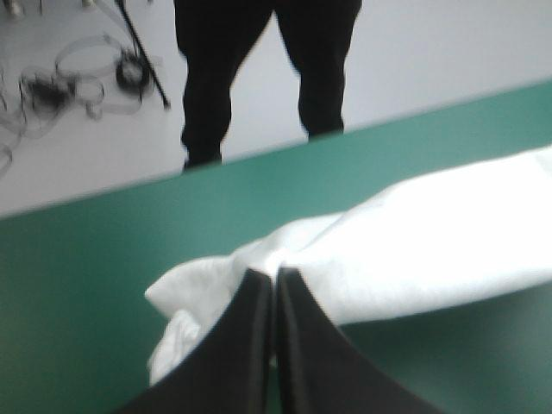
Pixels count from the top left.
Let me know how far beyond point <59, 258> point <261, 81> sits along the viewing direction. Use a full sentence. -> Point <261, 81> is farther from the camera than point <59, 258> by 140.8 centimetres.
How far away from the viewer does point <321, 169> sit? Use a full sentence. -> In camera coordinates, point <321, 169> has a depth of 54.1 centimetres.
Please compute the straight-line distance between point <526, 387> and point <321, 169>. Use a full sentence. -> The real-world distance between point <526, 387> and point <321, 169> is approximately 30.4 centimetres.
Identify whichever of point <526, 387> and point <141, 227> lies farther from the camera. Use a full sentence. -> Of point <526, 387> and point <141, 227>, the camera is farther from point <141, 227>.
